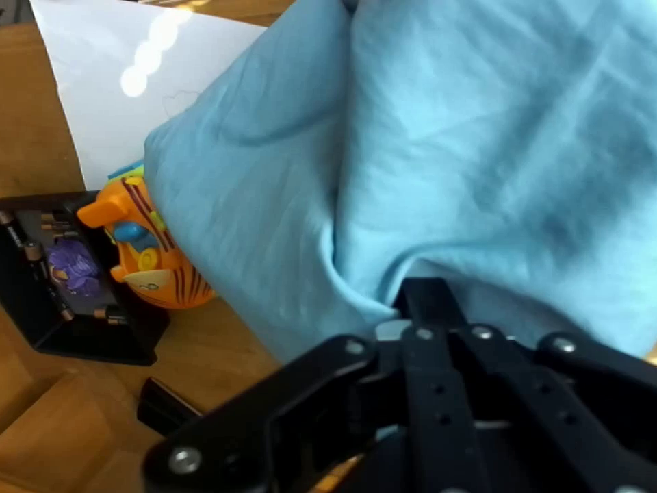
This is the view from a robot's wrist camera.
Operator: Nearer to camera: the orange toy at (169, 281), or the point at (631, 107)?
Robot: the point at (631, 107)
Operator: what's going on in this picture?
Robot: a black robot gripper is at a light blue cloth on a wooden surface, with a colourful plastic toy, a black tray of small items and a white sheet nearby.
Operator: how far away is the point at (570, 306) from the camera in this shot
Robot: 13.9cm
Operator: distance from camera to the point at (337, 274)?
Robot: 15.7cm
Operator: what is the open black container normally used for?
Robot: it's used for holding small items so they stay together.
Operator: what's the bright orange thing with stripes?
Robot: it's a plastic toy with dark stripes and some blue and yellow parts.
